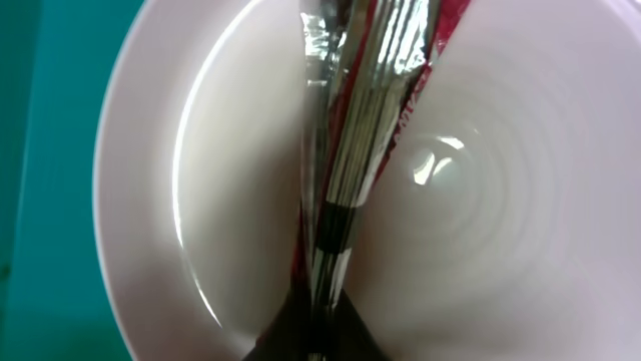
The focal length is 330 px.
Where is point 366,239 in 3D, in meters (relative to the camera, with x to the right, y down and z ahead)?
(0.015, 0.019, 0.101)

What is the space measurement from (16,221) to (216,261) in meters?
0.08

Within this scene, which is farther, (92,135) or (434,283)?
(92,135)

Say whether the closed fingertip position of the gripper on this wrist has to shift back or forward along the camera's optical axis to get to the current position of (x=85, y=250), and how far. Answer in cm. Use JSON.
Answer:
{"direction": "forward", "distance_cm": 2.3}

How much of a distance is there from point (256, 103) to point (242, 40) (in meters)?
0.02

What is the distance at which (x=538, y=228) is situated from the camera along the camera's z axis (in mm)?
93

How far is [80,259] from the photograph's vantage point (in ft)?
0.39

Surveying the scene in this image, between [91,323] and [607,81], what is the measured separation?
182 millimetres

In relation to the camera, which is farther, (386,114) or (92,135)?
(92,135)

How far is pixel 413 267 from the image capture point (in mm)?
99

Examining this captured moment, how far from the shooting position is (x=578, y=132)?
92 millimetres

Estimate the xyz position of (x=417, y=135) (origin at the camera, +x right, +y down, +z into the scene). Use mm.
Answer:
(30, -13, 99)

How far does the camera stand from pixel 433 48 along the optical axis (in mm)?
96

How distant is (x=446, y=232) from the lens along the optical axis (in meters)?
0.10

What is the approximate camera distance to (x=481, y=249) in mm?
95

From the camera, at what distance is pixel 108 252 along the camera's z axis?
9.2 cm

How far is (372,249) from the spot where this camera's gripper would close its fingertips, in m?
0.02

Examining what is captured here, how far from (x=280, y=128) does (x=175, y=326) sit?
0.223ft

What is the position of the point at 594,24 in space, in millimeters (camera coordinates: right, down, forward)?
(75, -42, 87)

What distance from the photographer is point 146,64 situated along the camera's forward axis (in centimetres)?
9.3

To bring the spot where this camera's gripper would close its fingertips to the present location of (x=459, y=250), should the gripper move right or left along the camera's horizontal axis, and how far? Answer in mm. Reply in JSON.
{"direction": "right", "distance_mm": 42}

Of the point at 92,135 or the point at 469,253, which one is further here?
the point at 92,135

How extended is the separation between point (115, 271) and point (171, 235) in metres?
0.02

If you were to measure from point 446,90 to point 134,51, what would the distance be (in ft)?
0.30

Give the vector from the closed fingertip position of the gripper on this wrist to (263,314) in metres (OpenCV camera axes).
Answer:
(-0.017, 0.009, 0.009)
